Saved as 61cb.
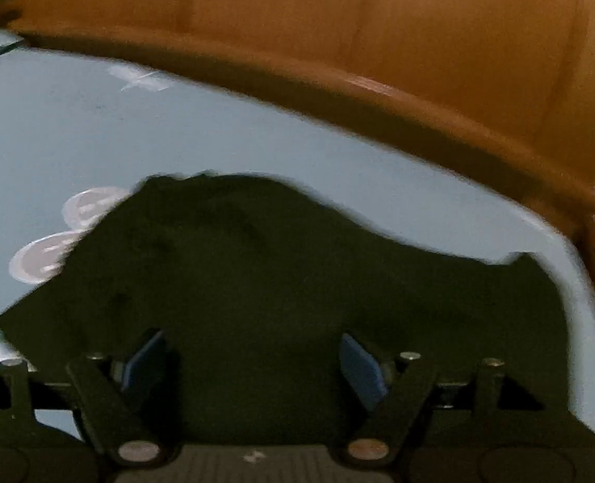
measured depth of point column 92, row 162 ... 33.0 cm
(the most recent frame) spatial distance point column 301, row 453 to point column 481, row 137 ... 45.1 cm
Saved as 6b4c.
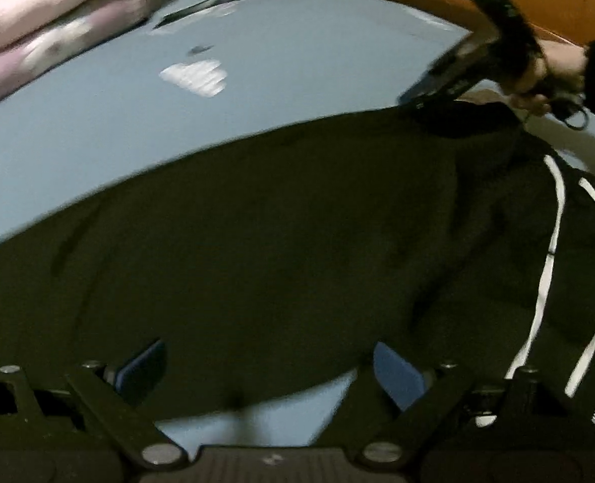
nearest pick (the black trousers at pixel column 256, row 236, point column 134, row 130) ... The black trousers at pixel column 256, row 236
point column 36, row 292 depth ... 25.4 cm
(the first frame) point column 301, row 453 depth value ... 6.1 cm
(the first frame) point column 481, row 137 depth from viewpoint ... 42.1 cm
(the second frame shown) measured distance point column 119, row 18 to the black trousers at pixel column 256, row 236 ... 70.0 cm
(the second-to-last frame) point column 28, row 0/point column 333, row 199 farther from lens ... Point column 28, row 0
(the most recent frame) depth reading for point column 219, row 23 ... 63.4 cm
